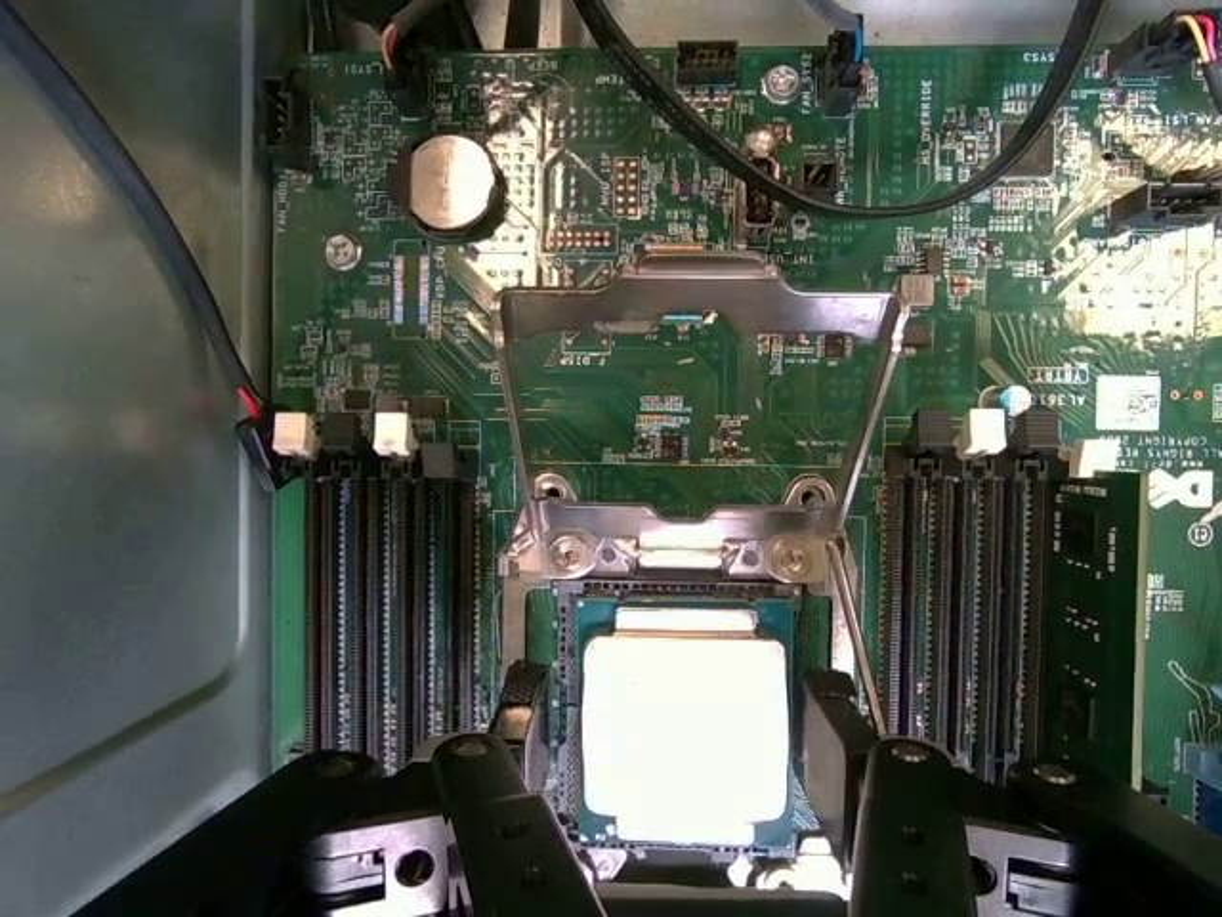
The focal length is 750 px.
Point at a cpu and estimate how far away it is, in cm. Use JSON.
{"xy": [686, 734], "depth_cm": 15.4}
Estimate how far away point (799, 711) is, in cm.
15.7
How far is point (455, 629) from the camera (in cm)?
16.3
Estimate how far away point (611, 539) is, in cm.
15.8
